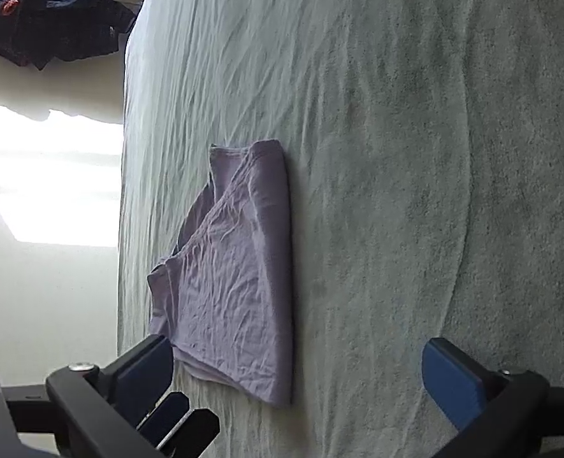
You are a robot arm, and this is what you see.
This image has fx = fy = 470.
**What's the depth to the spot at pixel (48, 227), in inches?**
77.5in, roughly.

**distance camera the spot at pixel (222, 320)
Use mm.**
The spot at pixel (222, 320) sits about 407mm away.

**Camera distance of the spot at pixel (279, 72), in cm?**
The spot at pixel (279, 72) sits about 33.7cm away.

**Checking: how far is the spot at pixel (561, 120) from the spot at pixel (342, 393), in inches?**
~6.5in

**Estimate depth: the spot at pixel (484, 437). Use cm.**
It's roughly 6.6cm from the lens.

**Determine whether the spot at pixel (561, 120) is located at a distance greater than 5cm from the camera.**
yes

